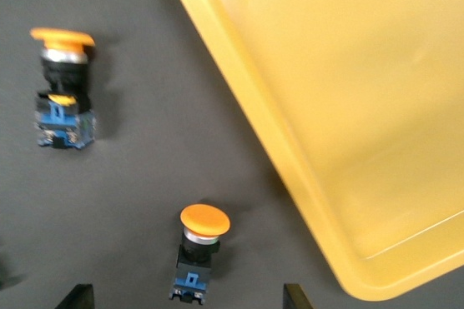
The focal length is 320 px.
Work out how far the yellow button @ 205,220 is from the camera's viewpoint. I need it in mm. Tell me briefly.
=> Its depth is about 250 mm.
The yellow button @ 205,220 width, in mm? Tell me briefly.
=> It's about 39 mm across.
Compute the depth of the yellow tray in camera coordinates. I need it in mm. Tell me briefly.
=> Roughly 241 mm.
